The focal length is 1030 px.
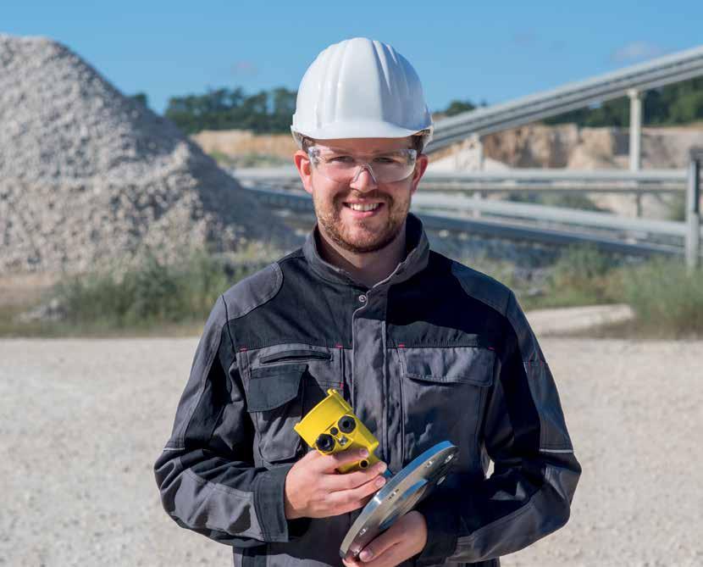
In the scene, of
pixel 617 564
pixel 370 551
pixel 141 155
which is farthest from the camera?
pixel 141 155

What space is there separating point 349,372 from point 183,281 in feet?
45.4

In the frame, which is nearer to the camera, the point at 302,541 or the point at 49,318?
the point at 302,541

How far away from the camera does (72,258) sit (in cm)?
2256

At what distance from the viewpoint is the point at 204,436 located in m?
2.17

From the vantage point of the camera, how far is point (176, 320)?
1500 cm

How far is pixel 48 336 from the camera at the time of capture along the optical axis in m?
13.9

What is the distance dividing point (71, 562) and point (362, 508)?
3.74m

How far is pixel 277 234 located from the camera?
25.2 meters

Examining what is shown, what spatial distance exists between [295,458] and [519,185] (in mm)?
31674

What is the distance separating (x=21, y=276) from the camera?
866 inches

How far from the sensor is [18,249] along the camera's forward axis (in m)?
23.1

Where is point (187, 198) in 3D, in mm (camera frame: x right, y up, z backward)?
(-3954, 2043, -24844)

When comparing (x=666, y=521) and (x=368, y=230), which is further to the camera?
(x=666, y=521)

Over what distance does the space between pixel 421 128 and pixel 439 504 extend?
0.81 metres

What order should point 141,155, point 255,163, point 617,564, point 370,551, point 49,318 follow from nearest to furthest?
point 370,551 < point 617,564 < point 49,318 < point 141,155 < point 255,163

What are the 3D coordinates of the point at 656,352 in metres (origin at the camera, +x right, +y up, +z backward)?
(3.26, -0.74, -11.00)

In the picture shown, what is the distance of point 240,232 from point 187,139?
6.83m

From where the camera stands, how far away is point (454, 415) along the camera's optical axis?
7.02 feet

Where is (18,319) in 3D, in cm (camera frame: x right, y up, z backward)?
(-512, -56, -1583)

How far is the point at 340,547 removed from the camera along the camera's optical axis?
205 cm

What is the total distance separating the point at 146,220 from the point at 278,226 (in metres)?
3.62
